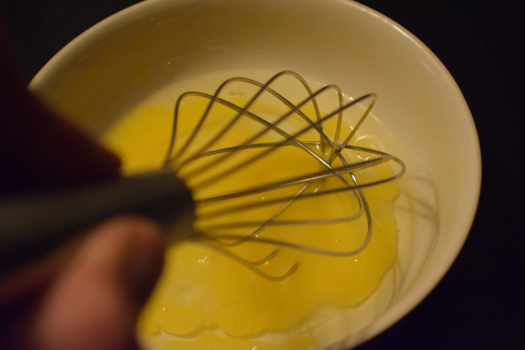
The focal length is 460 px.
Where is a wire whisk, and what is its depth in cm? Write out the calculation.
Pixel: (260, 150)
Edges: (163, 167), (402, 162)
Span in the image = √((402 - 163)² + (167 - 162)²) = 239 px
Physical span ≈ 8.5 cm
Distance from the camera = focal length × physical span / span in the image = 460 × 8.5 / 239 = 16.4 cm
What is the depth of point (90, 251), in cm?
9.7
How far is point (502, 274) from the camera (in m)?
0.15
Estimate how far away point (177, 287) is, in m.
0.15
